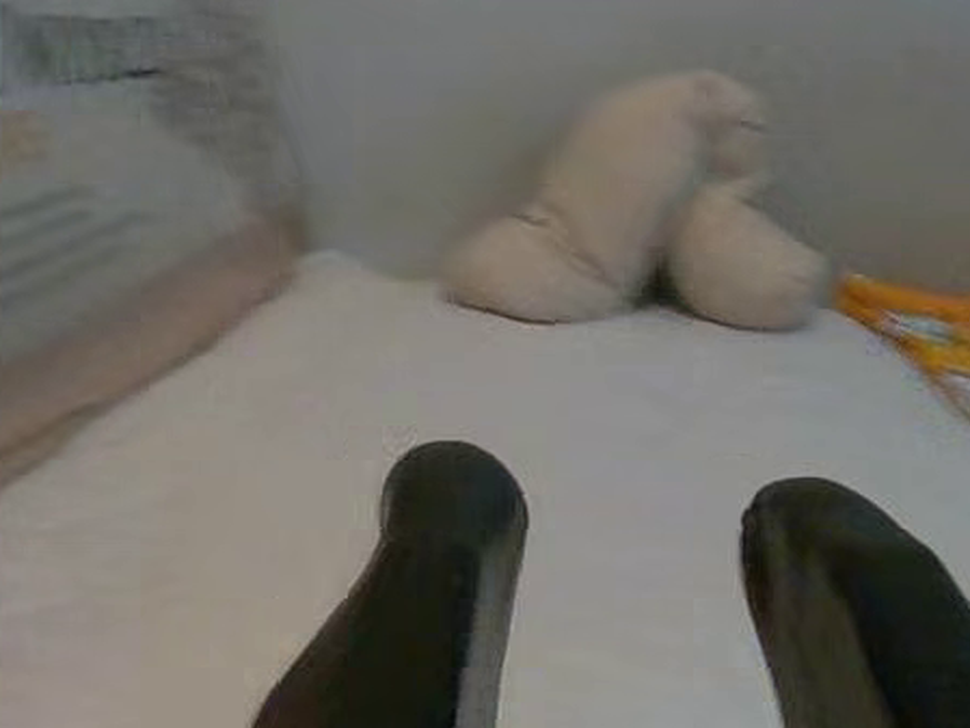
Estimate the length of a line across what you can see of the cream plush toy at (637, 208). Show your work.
Physical span ≈ 26.1 cm
Opposite edges: (635, 300), (642, 82)
Apparent span = √((642 - 635)² + (300 - 82)²) = 218 px
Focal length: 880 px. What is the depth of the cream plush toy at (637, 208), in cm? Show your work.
Distance = focal length · physical span / apparent span = 880 · 26.1 / 218 = 105.4 cm
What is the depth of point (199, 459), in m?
0.684
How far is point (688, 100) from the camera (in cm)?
102.9
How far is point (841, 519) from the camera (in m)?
0.092
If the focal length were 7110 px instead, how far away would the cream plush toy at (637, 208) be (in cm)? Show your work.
Distance = focal length · physical span / apparent span = 7110 · 26.1 / 218 = 851.2 cm
